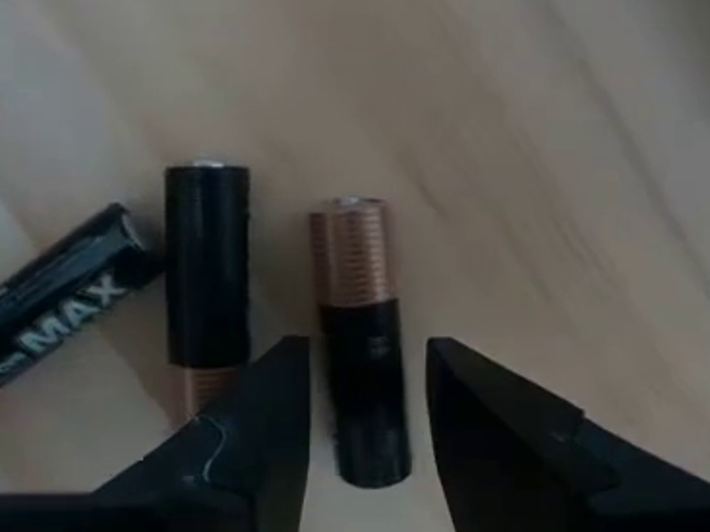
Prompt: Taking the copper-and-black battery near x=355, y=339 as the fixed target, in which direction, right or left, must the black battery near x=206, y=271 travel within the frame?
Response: Right

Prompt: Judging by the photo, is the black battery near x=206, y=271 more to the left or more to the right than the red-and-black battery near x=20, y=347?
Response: Right

